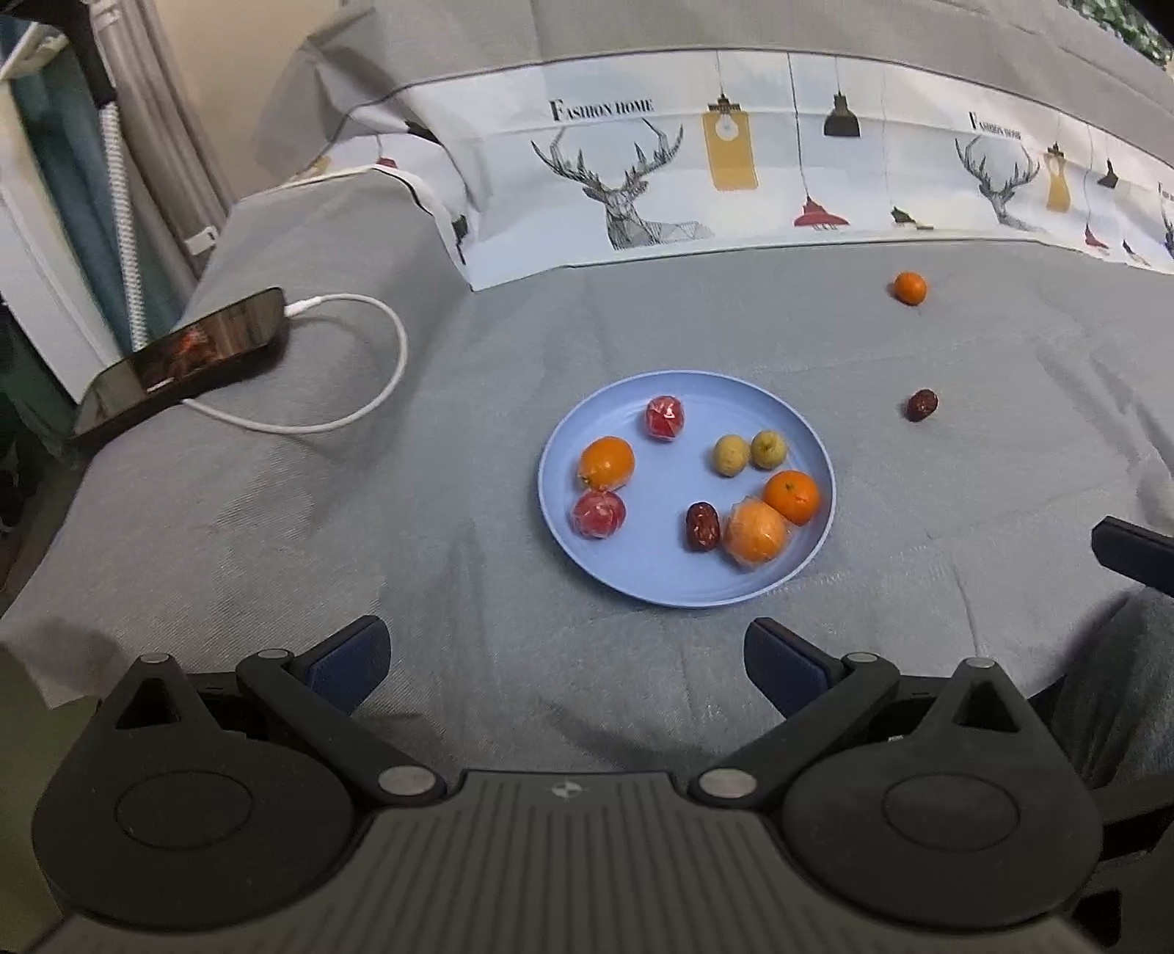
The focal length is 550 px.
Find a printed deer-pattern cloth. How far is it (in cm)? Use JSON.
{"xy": [734, 183], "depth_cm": 59.7}
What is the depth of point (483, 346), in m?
0.48
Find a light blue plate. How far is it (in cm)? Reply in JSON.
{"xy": [690, 587], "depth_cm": 32.5}
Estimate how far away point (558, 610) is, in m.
0.33
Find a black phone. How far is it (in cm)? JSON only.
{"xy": [183, 359], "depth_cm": 25.9}
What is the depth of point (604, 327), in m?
0.50
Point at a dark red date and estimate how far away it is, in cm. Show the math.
Pixel: (701, 525)
Edges: (703, 502), (703, 552)
Span in the image = 552 − 502 = 50 px
Physical span ≈ 3.2 cm
Distance = focal length × physical span ÷ span in the image = 550 × 3.2 ÷ 50 = 35.2 cm
